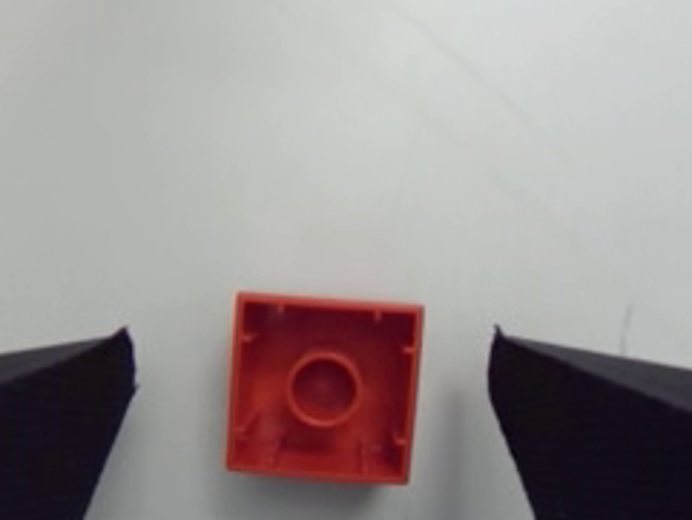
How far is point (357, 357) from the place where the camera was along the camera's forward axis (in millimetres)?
126

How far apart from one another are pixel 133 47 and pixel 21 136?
0.033 metres

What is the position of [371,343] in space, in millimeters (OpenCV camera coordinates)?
(5, 16, 125)

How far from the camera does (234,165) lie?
0.132 metres

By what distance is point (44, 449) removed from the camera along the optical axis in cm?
7.8

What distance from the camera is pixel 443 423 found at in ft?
0.430

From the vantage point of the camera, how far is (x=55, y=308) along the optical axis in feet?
0.433

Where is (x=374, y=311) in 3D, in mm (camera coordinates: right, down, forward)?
(5, 9, 118)

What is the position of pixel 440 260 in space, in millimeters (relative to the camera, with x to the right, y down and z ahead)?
(19, 0, 131)

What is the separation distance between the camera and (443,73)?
13.2cm

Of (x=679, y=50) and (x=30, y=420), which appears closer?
(x=30, y=420)

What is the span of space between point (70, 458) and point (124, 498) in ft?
0.171

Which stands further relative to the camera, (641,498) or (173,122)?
(173,122)

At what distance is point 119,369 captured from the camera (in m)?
0.104

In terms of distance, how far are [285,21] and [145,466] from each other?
101 mm

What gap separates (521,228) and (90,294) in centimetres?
9.2

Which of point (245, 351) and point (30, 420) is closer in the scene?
point (30, 420)

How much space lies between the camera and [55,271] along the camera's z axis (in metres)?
0.132

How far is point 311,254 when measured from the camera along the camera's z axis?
13.2 centimetres

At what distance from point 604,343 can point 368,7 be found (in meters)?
0.088

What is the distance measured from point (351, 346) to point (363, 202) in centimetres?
2.9
